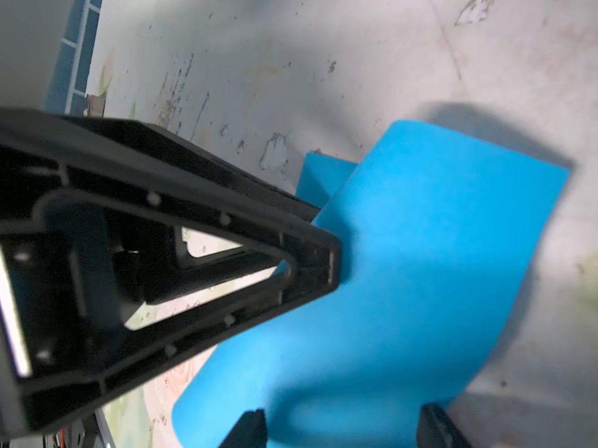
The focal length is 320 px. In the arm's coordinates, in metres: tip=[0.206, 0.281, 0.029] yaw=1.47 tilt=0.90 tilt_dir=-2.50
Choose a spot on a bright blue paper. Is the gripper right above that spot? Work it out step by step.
Bright blue paper: at (438, 215)
Where the gripper would land: (352, 414)
Offset right in the picture ≈ 0.029 m
Offset up in the picture ≈ 0.056 m
Picture right, in the arm's axes = (cos(yaw), sin(yaw)) = (cos(1.47), sin(1.47)) = (0.101, 0.995)
Picture up, in the arm's axes = (-sin(yaw), cos(yaw)) = (-0.995, 0.101)
Move = offset right × picture right + offset up × picture up = 0.029 × (0.101, 0.995) + 0.056 × (-0.995, 0.101) = (-0.053, 0.035) m
New position = tip + move = (0.206, 0.281) + (-0.053, 0.035) = (0.153, 0.316) m
Distance to move = √((-0.053)² + 0.035²) = 0.064 m
Lined up (within 0.02 m)? 0.064 ≥ 0.02, so no
